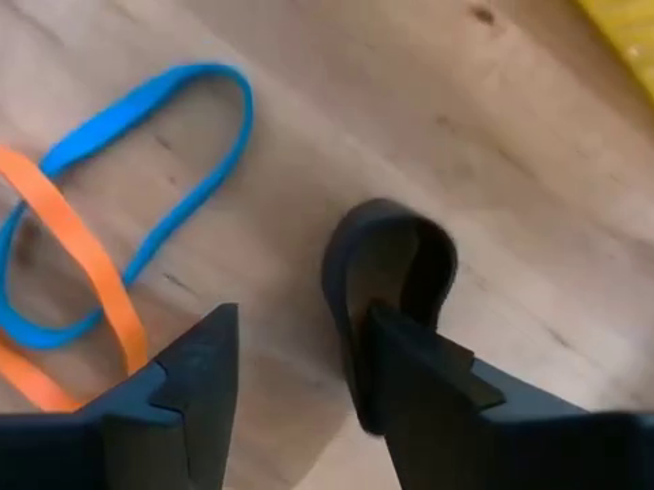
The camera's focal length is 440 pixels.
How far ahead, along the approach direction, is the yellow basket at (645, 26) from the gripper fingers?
17 millimetres.
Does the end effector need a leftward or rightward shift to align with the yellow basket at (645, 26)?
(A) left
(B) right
(B)
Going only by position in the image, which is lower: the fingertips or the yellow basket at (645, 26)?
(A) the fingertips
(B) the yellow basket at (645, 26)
(A)
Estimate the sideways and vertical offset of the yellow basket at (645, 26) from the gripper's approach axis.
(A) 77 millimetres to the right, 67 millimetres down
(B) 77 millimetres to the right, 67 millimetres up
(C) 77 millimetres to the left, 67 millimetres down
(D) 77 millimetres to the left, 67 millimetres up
(B)
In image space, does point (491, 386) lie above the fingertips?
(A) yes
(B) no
(B)
